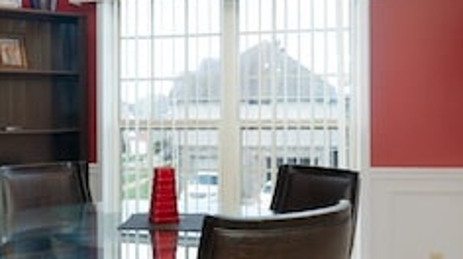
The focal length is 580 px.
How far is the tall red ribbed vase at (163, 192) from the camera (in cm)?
229.9
